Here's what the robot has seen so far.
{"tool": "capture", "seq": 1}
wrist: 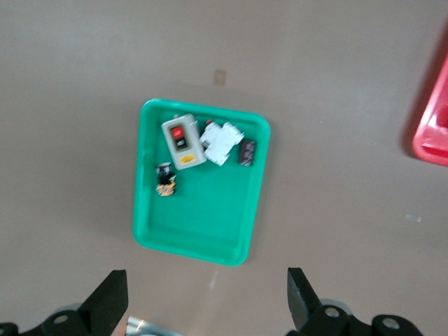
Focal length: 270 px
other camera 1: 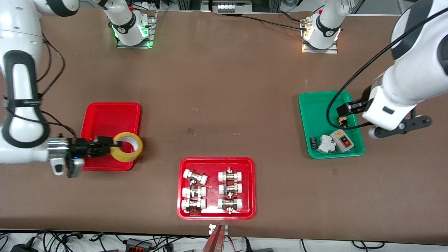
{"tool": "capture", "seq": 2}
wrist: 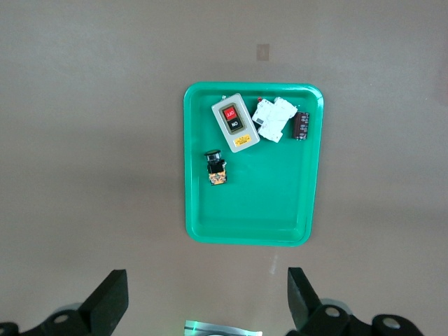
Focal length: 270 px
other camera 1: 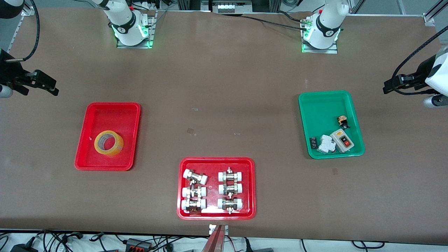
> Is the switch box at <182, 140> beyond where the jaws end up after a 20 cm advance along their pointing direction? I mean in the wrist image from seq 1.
yes
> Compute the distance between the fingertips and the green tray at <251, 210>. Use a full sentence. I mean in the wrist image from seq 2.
Measured at the fingertips, my distance to the green tray at <251, 210> is 43.0 cm.
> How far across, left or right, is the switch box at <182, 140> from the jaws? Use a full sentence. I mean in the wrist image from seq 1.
Measured left/right from the fingertips, the switch box at <182, 140> sits 7.4 cm left.
